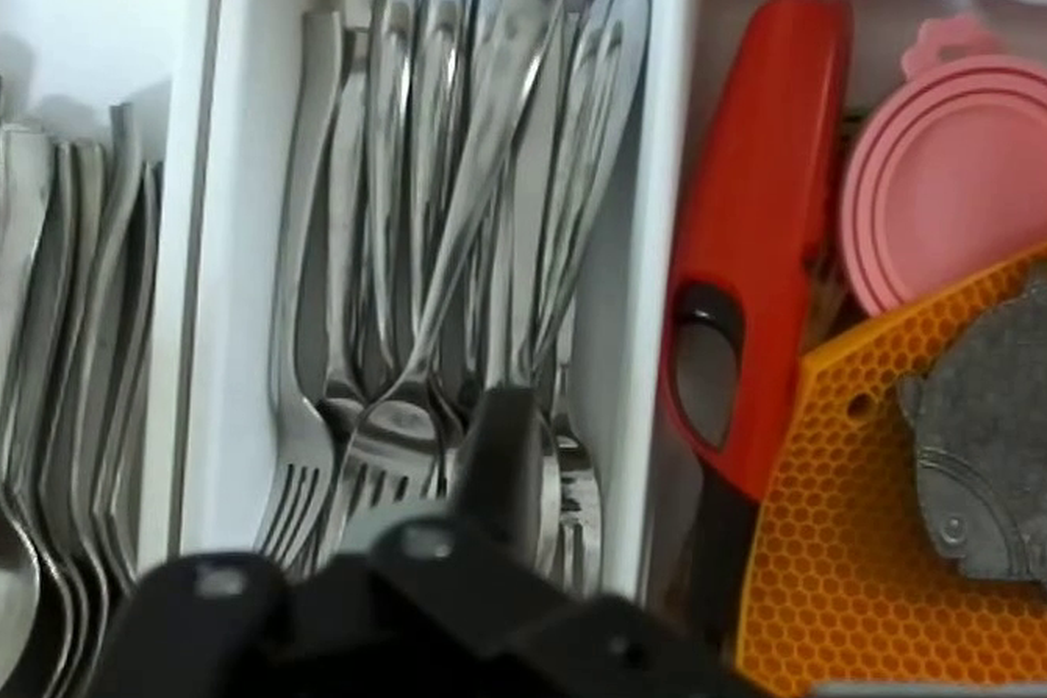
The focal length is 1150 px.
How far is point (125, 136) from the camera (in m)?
0.350
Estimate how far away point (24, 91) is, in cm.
35.7
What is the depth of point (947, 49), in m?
0.329
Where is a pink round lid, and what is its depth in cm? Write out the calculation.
Position in the image: (983, 183)
Edges: (932, 20), (997, 261)
Span in the image = √((997 - 932)² + (261 - 20)²) = 250 px
True span ≈ 7.2 cm
Depth = focal length · true span / span in the image = 1150 · 7.2 / 250 = 33.1 cm
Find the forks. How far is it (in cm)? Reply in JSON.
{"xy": [400, 433], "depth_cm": 33.9}
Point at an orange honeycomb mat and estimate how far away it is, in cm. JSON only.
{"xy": [850, 556], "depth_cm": 32.6}
